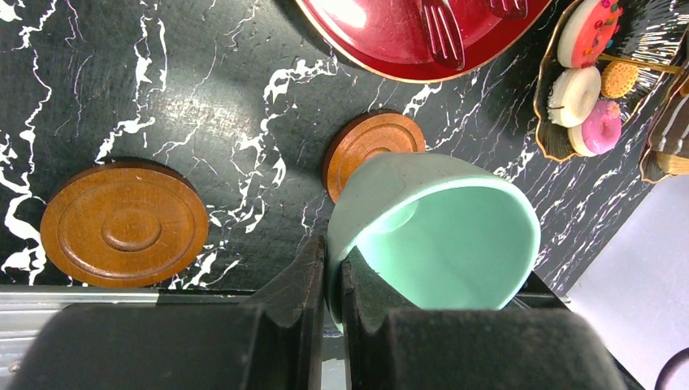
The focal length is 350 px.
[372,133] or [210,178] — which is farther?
[372,133]

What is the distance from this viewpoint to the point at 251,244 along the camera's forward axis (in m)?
0.334

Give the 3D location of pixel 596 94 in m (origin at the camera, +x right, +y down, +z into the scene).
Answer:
(0.299, -0.120, 0.401)

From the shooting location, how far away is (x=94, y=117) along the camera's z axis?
224 millimetres

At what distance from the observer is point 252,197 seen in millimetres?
307

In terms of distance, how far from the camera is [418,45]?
300mm

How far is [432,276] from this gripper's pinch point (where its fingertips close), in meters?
0.058

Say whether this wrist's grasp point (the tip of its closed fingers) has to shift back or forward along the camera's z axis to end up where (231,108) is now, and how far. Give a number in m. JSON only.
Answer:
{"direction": "forward", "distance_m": 0.111}

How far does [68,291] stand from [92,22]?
0.674ft

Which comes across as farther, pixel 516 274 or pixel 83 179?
pixel 83 179

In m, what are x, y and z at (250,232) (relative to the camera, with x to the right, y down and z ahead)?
(-0.081, 0.032, 0.327)

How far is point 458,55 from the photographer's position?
276 millimetres

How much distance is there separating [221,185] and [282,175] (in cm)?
5.3

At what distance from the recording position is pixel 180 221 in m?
0.279

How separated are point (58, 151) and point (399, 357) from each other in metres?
0.272

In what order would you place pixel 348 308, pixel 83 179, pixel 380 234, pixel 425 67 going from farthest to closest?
pixel 425 67 → pixel 83 179 → pixel 380 234 → pixel 348 308

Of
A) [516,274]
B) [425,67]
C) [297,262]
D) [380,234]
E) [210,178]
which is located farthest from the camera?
[425,67]

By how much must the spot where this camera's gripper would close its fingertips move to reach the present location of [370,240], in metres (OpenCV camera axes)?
(0.019, 0.004, 0.030)

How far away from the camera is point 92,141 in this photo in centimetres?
23.1

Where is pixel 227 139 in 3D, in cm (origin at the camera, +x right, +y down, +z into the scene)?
(-8.6, -4.6, 27.1)

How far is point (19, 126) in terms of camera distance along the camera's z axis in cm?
20.9

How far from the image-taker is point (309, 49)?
26.5 cm

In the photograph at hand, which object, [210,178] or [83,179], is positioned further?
[210,178]

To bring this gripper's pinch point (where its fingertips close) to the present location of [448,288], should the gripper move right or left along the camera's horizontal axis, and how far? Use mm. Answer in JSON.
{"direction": "right", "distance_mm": 56}

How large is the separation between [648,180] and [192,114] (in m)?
0.427

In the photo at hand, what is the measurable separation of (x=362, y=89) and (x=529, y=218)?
20.8cm

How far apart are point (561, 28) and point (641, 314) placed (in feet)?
2.342
